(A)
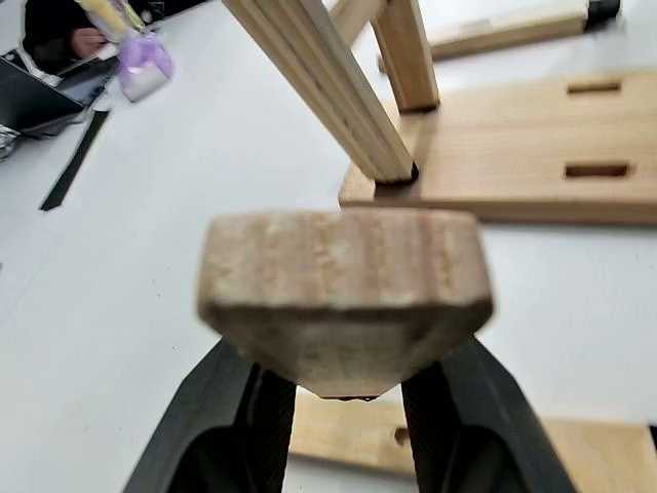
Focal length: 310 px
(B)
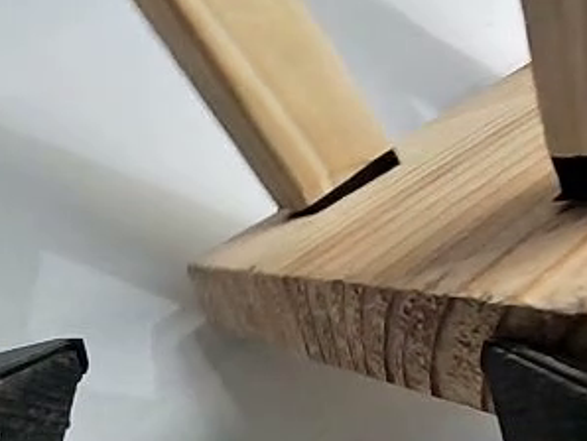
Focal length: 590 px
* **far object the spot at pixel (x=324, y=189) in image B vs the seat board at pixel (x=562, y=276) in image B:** The spot at pixel (x=324, y=189) in image B
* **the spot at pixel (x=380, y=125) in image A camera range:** 207 mm
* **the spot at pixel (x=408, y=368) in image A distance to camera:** 63 mm
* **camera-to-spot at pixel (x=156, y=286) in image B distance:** 199 mm
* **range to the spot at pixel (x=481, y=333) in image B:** 90 mm
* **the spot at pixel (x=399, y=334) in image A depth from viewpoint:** 48 mm
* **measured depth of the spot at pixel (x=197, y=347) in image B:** 187 mm
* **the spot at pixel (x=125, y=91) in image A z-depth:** 623 mm
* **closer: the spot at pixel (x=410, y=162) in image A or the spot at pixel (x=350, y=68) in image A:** The spot at pixel (x=350, y=68) in image A
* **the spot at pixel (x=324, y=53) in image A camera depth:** 165 mm
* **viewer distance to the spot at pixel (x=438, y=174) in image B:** 158 mm
